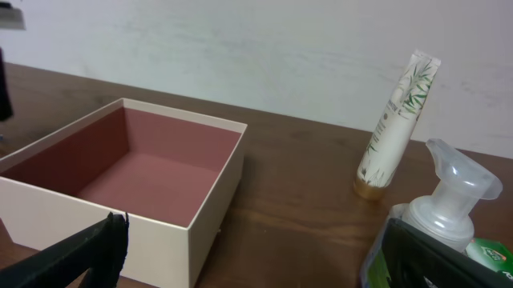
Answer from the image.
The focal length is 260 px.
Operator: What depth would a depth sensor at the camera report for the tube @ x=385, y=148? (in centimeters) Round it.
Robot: 34
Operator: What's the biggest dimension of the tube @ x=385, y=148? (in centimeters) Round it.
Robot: 20
